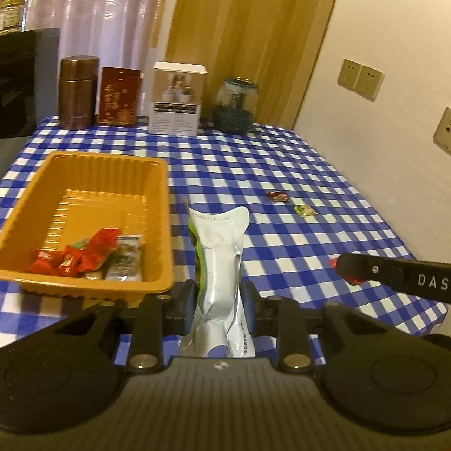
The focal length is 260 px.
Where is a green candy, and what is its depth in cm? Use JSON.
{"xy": [305, 210], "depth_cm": 51.4}
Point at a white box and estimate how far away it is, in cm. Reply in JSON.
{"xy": [177, 98], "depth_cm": 61.6}
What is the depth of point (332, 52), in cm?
68.6
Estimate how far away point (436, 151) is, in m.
0.42
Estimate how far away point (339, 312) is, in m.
0.09
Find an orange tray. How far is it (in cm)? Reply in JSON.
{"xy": [87, 285], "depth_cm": 22.7}
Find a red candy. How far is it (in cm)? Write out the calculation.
Location: (278, 197)
Opposite edges: (266, 196), (289, 197)
Size in pixels = √((289 - 266)² + (197 - 196)²) = 23 px
Real size ≈ 4.8 cm
Distance from the camera = focal length · real size / size in pixels = 260 · 4.8 / 23 = 54.3 cm
